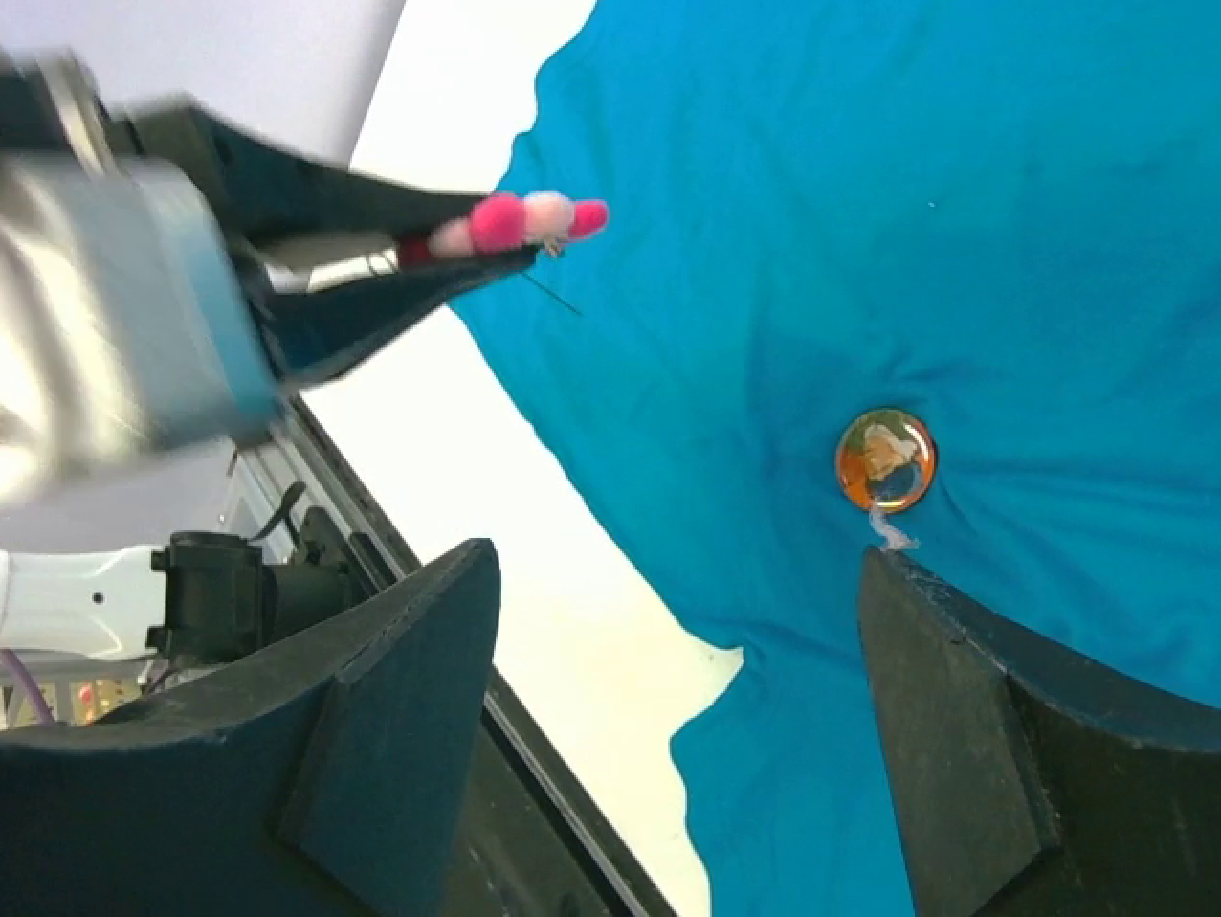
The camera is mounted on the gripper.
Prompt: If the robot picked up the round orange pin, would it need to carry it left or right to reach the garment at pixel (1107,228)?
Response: Right

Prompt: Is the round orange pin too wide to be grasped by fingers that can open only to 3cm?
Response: Yes

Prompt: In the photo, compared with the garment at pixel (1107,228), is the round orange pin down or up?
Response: Down

